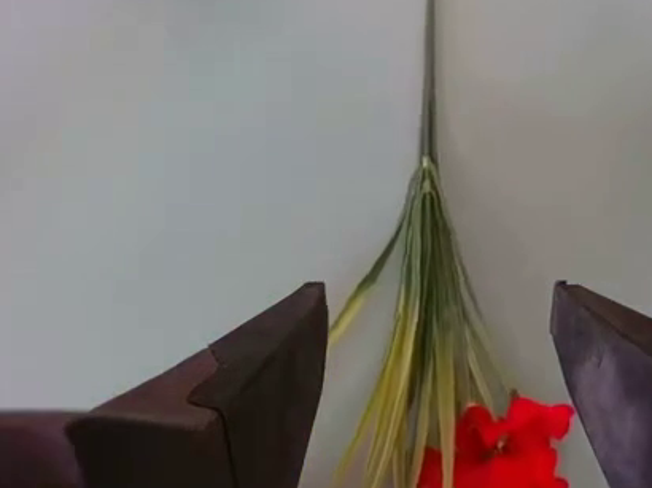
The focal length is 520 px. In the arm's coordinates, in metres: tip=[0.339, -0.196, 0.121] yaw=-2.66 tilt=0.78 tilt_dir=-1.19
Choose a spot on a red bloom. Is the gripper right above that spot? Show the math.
Red bloom: pixel (504, 466)
Spot straight below the gripper: (395, 372)
Gap right in the picture: about 0.037 m
Gap up in the picture: about -0.034 m
Picture right, in the arm's axes = (cos(yaw), sin(yaw)) = (cos(-2.66), sin(-2.66)) = (-0.886, -0.463)
Picture up, in the arm's axes = (-sin(yaw), cos(yaw)) = (0.463, -0.886)
Move = gap right * picture right + gap up * picture up = 0.037 * (-0.886, -0.463) + (-0.034) * (0.463, -0.886) = (-0.049, 0.013) m
Target = tip + move = (0.339, -0.196) + (-0.049, 0.013) = (0.290, -0.183) m
Distance to move = sqrt((-0.049)^2 + 0.013^2) = 0.051 m
Lined up (within 0.02 m)? 0.051 >= 0.02, so no
